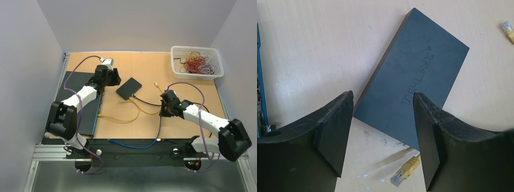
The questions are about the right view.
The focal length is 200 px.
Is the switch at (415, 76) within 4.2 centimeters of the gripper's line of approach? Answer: no
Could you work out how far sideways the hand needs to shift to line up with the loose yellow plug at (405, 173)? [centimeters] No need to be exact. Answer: Approximately 2 centimeters right.
